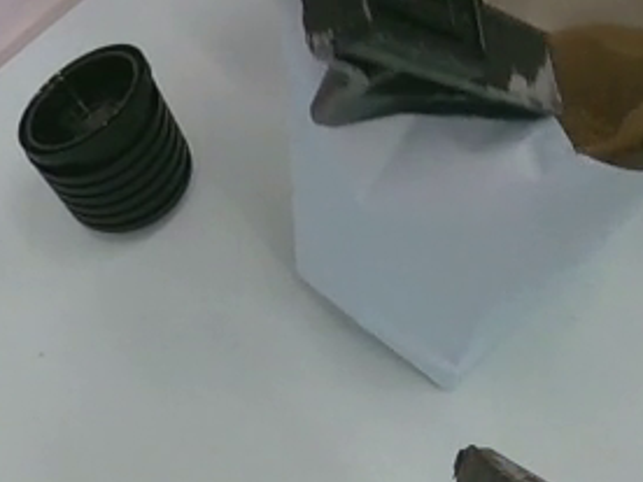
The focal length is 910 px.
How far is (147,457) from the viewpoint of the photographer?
1.686ft

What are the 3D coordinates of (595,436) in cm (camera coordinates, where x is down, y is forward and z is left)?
(9.9, 46.6, -13.7)

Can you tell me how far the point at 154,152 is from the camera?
0.549 meters

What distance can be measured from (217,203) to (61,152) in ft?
0.377

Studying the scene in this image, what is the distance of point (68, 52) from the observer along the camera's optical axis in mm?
693

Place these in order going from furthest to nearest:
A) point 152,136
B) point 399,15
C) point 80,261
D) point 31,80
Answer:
point 31,80, point 80,261, point 152,136, point 399,15

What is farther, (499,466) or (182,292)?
(182,292)

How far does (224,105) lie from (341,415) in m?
0.239

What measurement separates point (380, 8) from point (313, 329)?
0.346 metres

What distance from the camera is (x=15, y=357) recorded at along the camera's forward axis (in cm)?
56.9

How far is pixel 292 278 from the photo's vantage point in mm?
550

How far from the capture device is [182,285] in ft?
1.858

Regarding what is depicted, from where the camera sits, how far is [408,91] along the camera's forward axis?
0.277 m

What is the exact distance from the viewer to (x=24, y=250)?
24.04 inches

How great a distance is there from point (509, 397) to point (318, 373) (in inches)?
4.13

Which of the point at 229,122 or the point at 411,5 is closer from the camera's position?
the point at 411,5

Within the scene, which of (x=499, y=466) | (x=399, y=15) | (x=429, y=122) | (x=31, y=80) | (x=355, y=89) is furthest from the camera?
(x=31, y=80)

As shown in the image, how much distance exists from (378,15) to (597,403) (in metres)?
0.331

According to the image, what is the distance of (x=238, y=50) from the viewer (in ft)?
2.131

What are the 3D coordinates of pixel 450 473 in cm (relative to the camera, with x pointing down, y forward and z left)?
(12.1, 47.3, -6.7)

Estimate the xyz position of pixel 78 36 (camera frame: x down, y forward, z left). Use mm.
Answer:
(-155, 699, 186)

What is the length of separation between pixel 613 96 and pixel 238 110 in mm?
241
